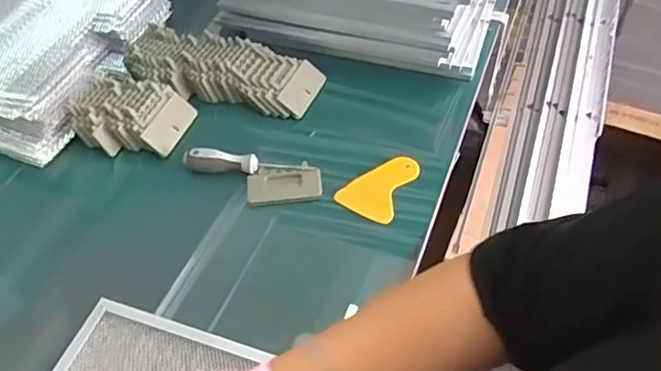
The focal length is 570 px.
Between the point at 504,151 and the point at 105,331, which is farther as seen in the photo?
the point at 504,151

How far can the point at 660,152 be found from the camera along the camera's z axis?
1165 mm

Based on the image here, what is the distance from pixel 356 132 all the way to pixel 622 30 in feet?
3.074

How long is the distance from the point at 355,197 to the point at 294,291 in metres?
0.484

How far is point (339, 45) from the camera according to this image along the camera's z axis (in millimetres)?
783

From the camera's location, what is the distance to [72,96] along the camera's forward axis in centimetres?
72.2

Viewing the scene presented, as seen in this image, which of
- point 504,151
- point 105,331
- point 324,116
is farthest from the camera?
point 504,151

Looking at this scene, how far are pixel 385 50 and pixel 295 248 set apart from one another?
453 mm

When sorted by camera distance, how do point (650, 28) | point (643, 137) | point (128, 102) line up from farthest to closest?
point (650, 28) → point (643, 137) → point (128, 102)

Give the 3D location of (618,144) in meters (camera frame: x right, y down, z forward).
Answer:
(0.588, -0.083, 1.170)

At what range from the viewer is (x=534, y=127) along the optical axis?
0.967 m

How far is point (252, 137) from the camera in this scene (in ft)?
3.172

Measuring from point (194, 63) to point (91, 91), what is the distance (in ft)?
0.437

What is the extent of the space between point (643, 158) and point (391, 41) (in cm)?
71.7

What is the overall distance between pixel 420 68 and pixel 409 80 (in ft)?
0.092

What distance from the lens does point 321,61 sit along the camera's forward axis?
821 millimetres

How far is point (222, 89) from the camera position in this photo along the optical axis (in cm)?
75.5

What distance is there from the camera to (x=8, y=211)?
0.726m

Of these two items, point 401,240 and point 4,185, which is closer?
point 4,185

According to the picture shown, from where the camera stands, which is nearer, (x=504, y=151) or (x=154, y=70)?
(x=154, y=70)

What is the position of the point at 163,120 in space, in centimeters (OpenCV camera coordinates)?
(-21.1, -8.2, 72.4)

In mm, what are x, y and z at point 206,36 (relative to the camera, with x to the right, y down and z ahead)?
(-170, -204, 785)

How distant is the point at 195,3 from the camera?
3.783 feet
